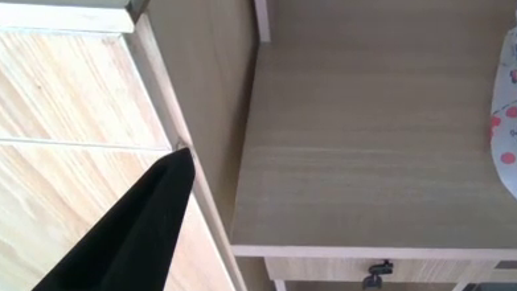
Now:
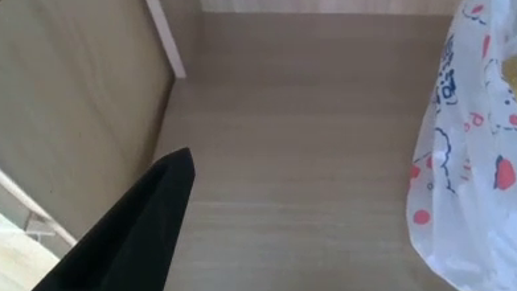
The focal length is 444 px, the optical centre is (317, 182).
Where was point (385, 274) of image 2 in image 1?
[476, 209]
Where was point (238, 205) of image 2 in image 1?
[335, 151]
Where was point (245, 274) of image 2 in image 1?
[349, 208]
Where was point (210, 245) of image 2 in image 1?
[314, 184]
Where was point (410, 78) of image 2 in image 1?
[477, 45]
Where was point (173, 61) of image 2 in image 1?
[262, 27]
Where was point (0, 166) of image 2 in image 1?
[173, 86]
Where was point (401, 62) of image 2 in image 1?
[467, 31]
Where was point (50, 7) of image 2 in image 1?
out of view
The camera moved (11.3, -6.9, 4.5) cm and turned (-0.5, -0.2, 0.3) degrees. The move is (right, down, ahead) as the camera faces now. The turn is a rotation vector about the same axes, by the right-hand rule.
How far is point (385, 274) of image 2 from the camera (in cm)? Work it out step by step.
Same point in image 1: (476, 209)
Lens distortion: small
With the camera's turn undone = (476, 209) rotated by (0.5, 0.2, -0.3) degrees = (478, 204)
Disparity in x = 478 - 385 = 93 px
Pixels from centre = 478 - 317 = 161 px
Depth = (focal length × move right - pixels from centre × move ahead) / disparity = (444 × 11.3 - 161 × 4.5) / 93 = (5017.2 - 724.5) / 93 = 4292.7 / 93 = 46.2 cm
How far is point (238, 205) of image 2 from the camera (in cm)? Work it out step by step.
Same point in image 1: (335, 151)
Lens distortion: small
With the camera's turn undone = (335, 151) rotated by (0.5, 0.2, -0.3) degrees = (336, 147)
Disparity in x = 336 - 238 = 98 px
Pixels from centre = 336 - 317 = 19 px
Depth = (focal length × move right - pixels from centre × move ahead) / disparity = (444 × 11.3 - 19 × 4.5) / 98 = (5017.2 - 85.5) / 98 = 4931.7 / 98 = 50.3 cm
